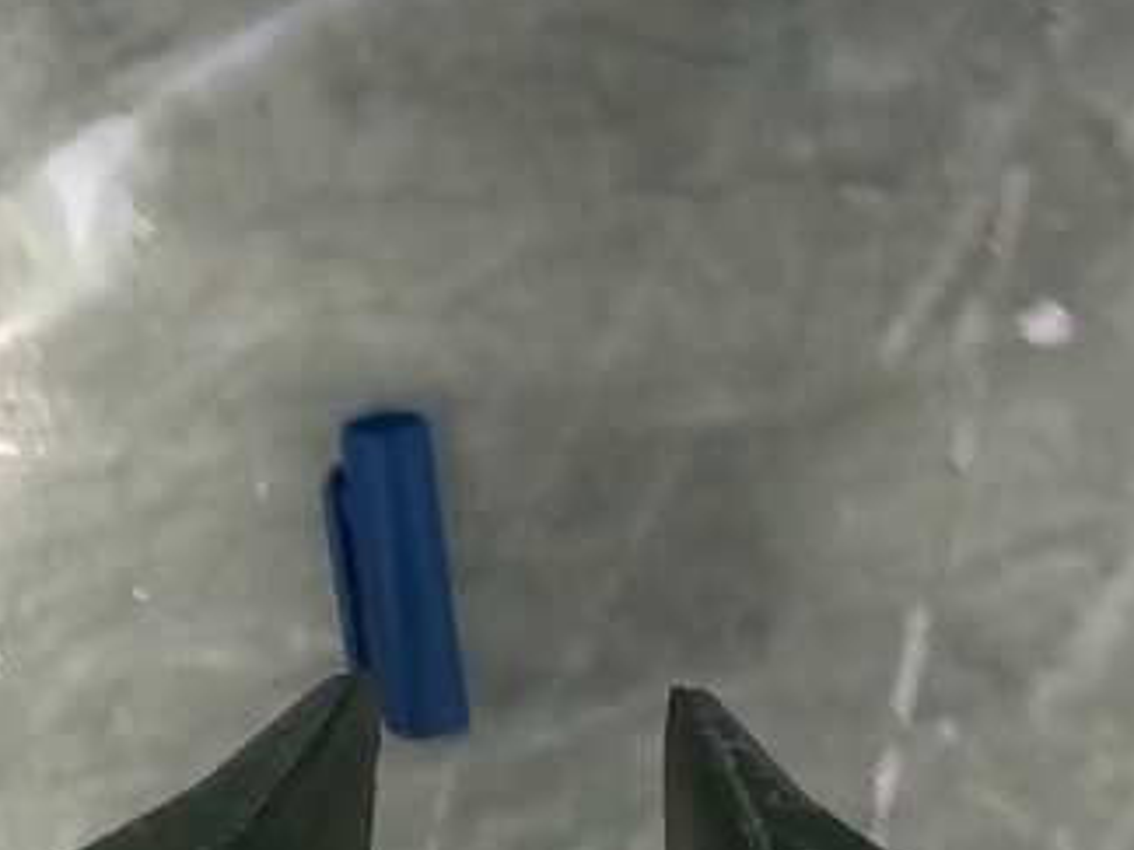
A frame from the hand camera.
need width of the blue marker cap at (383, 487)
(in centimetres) About 1.4 centimetres.
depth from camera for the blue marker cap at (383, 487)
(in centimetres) About 16.8 centimetres.
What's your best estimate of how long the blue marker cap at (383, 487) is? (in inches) About 1.7 inches.
